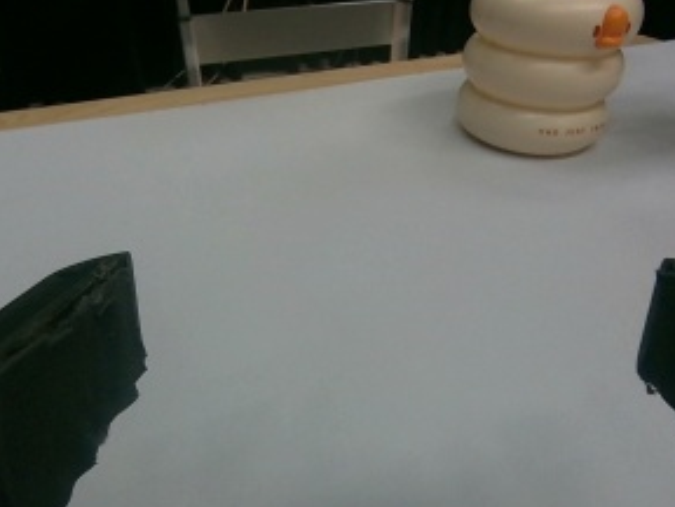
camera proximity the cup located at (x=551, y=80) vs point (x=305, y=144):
The cup located at (x=551, y=80)
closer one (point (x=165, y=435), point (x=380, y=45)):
Point (x=165, y=435)
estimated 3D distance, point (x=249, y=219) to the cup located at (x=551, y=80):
7.8 inches
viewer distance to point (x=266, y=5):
71.3 inches
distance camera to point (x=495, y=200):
11.6 inches
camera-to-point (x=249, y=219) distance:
10.9 inches
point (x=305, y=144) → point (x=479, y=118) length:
4.7 inches
